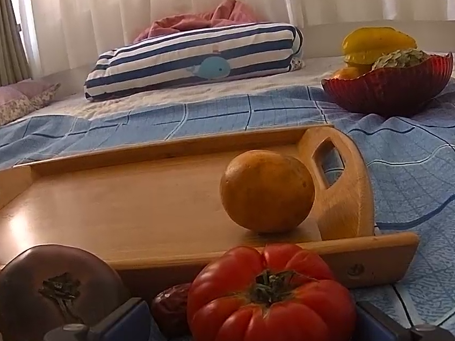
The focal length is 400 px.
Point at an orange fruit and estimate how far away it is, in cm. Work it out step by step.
Position in the image: (266, 188)
Edge pixels: (220, 191), (314, 191)
Size in the image = 314 - 220 = 94 px
Actual size ≈ 5.3 cm
Depth = focal length · actual size / size in the image = 400 · 5.3 / 94 = 22.6 cm
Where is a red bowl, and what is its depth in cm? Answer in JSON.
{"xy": [385, 91], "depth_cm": 52.1}
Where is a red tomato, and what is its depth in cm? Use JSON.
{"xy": [272, 316], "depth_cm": 12.8}
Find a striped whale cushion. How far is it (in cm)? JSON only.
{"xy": [191, 57], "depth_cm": 115.0}
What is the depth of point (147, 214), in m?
0.291
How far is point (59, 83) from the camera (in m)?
1.724
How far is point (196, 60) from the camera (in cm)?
115.0
